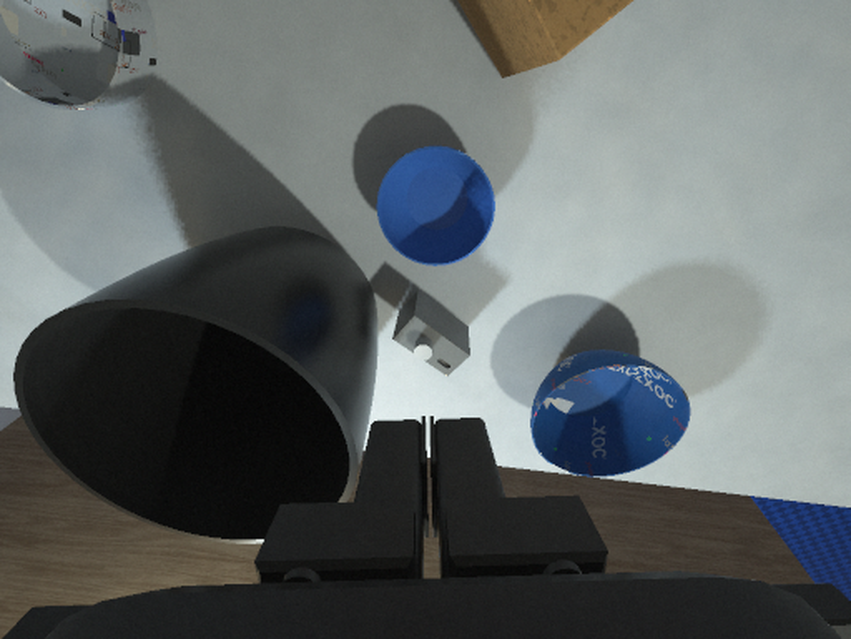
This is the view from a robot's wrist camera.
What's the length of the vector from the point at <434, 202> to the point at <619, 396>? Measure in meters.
0.276m
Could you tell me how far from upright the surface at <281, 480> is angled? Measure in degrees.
3 deg
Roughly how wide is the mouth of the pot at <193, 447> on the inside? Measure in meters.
0.186m
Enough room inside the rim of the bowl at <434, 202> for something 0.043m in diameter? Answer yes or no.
Yes
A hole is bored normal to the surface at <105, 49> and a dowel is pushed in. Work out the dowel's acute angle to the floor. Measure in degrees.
90 deg
